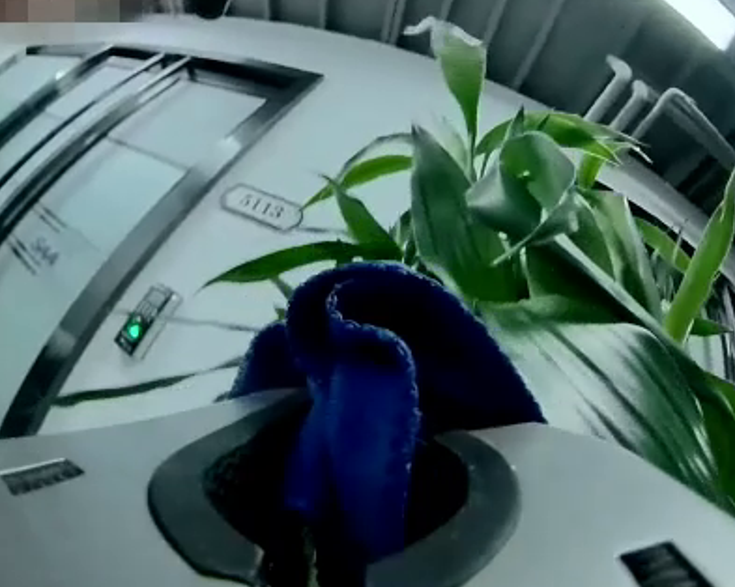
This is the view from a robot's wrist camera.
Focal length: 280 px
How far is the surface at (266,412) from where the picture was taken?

approx. 84 millimeters

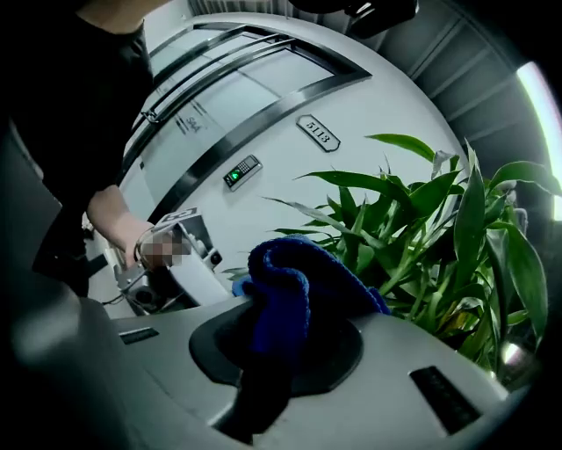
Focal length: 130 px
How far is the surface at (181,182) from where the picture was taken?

approx. 642 millimeters

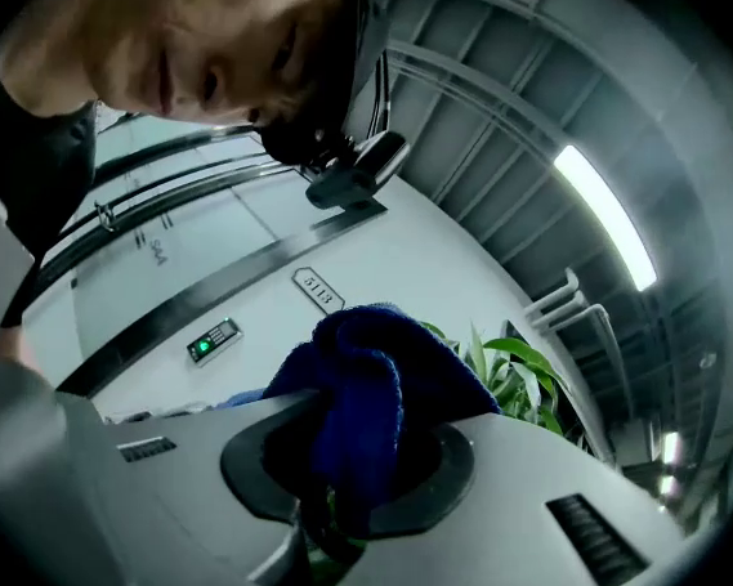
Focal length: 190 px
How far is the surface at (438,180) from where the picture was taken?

approx. 1636 millimeters

